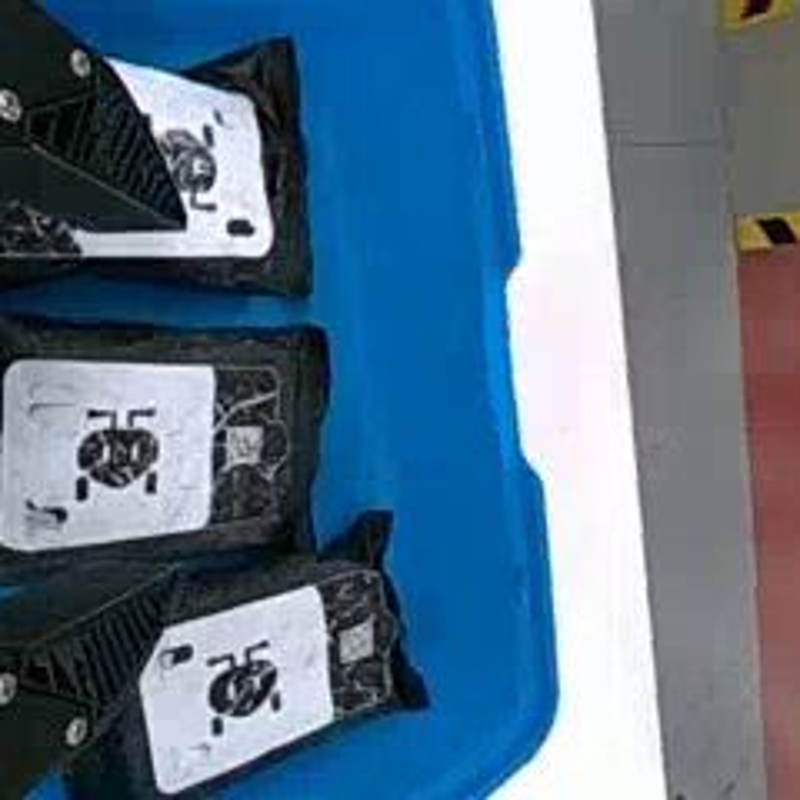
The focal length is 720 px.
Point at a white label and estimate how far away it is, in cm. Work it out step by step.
Pixel: (108, 425)
Edge pixels: (3, 454), (213, 462)
Apparent size = sqrt((213 - 3)^2 + (462 - 454)^2) = 210 px
Real size: about 6.3 cm
Distance = focal length * real size / apparent size = 720 * 6.3 / 210 = 21.6 cm
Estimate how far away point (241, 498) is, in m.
0.255
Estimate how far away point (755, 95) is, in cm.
204.1
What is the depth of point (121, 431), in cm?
22.0
